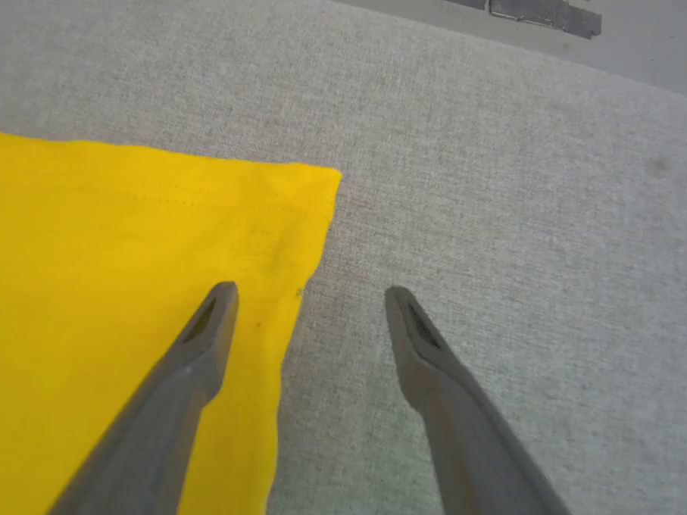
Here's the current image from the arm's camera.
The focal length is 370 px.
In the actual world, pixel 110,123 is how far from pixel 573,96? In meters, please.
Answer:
0.195
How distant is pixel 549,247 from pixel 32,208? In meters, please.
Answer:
0.192
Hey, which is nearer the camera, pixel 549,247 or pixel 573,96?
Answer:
pixel 549,247
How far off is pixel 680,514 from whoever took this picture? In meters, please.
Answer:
0.134
